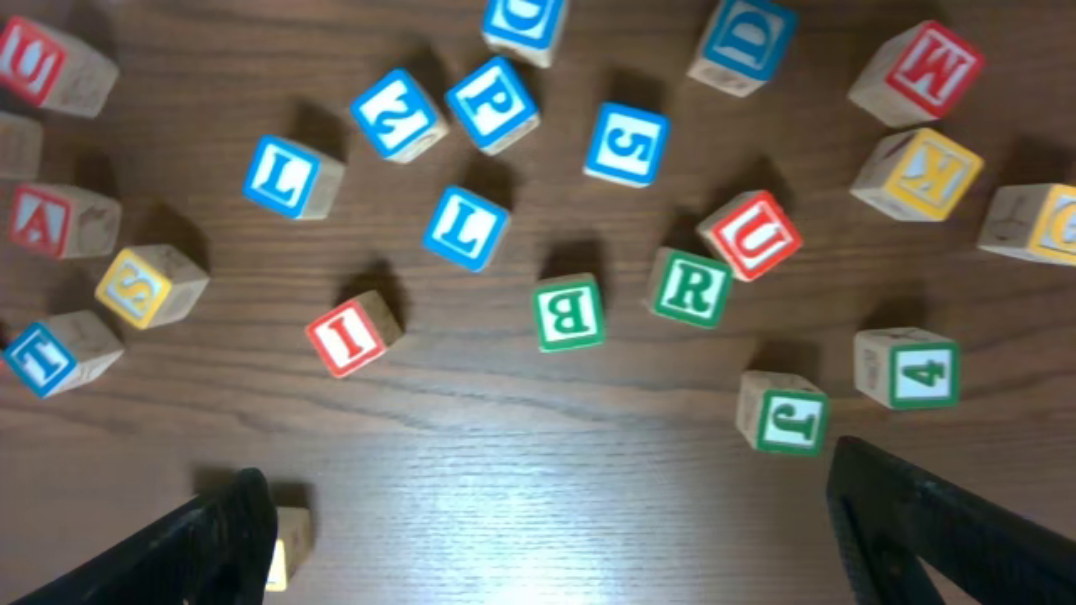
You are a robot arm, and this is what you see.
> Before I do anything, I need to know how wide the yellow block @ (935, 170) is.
About 3.1 centimeters.
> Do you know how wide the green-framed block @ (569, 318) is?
About 3.1 centimeters.
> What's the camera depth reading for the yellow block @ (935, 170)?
About 23.0 centimeters.
